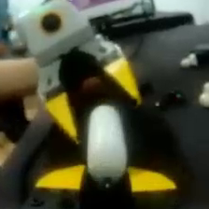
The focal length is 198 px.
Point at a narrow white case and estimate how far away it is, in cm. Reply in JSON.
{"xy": [106, 142], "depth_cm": 8.7}
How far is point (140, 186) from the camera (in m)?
0.082
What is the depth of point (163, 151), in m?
0.139
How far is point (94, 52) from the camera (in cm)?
20.7
